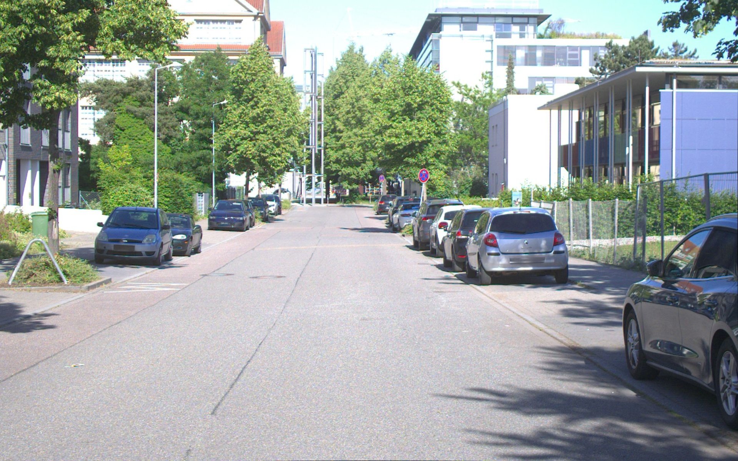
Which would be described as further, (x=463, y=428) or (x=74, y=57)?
(x=74, y=57)

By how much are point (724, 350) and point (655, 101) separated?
60062 mm

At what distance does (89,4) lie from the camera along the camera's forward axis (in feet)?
80.3

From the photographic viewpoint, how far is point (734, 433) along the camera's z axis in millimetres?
9042

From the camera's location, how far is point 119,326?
1753cm

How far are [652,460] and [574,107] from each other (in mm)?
70952

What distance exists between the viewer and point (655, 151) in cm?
5880

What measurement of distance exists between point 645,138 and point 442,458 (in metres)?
54.3

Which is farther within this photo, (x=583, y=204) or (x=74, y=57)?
(x=583, y=204)

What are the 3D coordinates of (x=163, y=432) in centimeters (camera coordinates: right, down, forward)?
(-140, 142, 908)

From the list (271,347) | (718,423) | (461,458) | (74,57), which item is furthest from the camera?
(74,57)

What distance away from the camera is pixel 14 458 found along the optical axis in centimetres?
821

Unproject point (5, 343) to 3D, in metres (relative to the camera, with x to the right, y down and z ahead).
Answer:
(-4.18, 1.36, 15.24)

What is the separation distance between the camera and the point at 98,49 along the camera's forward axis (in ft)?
85.3

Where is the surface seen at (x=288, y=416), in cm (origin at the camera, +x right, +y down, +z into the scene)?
(-58, 140, 973)

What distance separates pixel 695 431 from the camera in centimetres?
933

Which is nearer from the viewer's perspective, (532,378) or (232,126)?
(532,378)

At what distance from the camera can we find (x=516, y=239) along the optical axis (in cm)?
2487

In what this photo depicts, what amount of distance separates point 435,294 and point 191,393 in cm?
1282

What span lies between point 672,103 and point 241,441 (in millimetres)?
48825

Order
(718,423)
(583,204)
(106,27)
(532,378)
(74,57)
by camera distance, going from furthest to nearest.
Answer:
1. (583,204)
2. (106,27)
3. (74,57)
4. (532,378)
5. (718,423)

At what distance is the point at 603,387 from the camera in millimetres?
11499

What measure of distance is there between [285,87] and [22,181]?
19.5 metres
